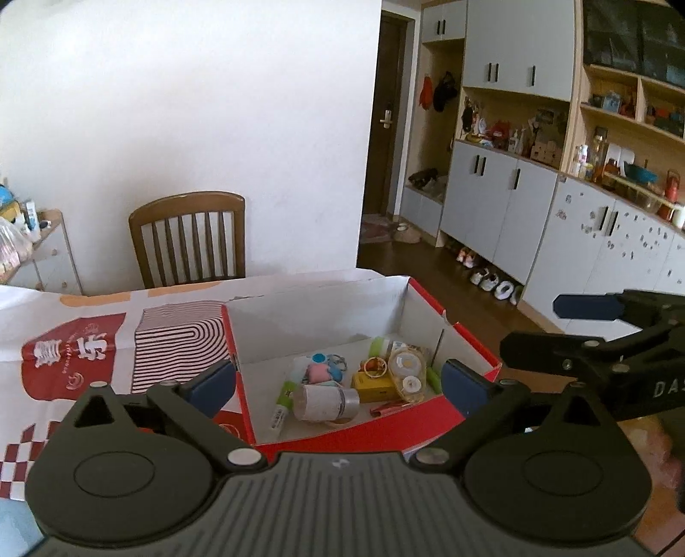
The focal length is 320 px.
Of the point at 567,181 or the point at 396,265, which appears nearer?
the point at 567,181

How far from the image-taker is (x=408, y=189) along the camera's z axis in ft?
9.73

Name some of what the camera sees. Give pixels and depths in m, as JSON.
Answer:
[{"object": "green tube", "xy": [285, 405], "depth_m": 0.358}, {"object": "yellow carton", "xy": [374, 386], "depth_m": 0.387}, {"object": "tape dispenser", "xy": [408, 373], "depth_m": 0.389}, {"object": "printed cloth", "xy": [86, 351], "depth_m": 0.395}, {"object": "box", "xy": [410, 296], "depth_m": 0.483}, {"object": "white bottle", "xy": [328, 401], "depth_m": 0.330}]

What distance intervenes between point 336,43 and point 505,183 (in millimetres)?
1495

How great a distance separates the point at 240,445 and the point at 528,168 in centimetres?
220.6

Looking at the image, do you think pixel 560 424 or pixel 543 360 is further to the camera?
pixel 543 360

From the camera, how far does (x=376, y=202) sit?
3164mm

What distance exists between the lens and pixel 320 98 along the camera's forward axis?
1.08 meters

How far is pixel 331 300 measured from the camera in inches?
17.76

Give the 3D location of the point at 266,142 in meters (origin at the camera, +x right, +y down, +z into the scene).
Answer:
(-0.273, -0.535, 1.098)

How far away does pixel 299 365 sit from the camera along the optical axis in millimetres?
418

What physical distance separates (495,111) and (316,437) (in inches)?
107.39

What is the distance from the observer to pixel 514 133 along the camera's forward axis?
6.611 ft

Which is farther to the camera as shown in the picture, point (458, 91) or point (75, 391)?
point (458, 91)

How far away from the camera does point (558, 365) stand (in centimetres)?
10.8

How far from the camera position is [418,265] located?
96.87 inches

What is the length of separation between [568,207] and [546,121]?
0.77 m

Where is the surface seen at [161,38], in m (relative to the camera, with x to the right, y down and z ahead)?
(-0.617, -0.854, 0.727)
